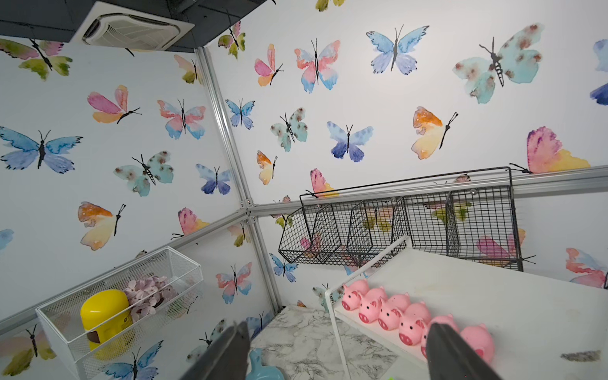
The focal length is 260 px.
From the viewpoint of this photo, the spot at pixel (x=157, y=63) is 855 mm away.
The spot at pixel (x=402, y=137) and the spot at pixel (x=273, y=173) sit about 457 mm from each other.
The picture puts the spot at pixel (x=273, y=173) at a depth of 915 mm.
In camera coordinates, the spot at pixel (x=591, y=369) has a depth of 196 mm.
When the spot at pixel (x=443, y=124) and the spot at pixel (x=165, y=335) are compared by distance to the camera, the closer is the spot at pixel (x=443, y=124).
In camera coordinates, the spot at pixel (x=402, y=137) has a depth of 624 mm.
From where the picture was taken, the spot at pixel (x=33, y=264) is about 629 mm away.
